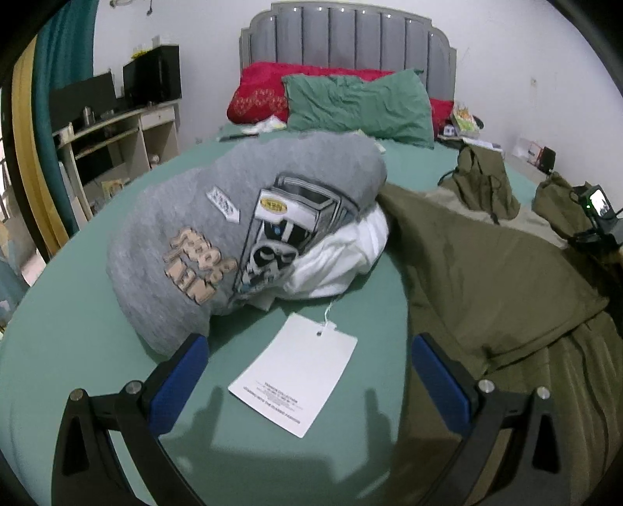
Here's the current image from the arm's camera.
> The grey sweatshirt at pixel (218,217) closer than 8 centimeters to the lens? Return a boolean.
False
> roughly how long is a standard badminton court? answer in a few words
about 13.4 metres
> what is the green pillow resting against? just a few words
the red pillows
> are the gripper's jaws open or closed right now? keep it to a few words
they're open
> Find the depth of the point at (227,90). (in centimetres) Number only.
129.1
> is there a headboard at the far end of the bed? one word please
yes
